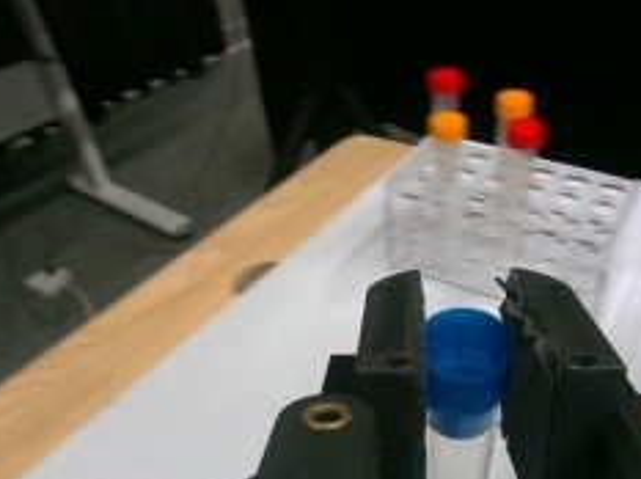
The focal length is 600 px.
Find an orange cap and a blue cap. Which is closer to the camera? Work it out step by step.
Orange cap: at (444, 119), depth ~ 36.1 cm
Blue cap: at (466, 334), depth ~ 9.5 cm
Comparison: 9.5 < 36.1
Answer: blue cap
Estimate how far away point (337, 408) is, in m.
0.07
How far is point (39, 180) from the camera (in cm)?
180.8
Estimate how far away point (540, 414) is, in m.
0.08
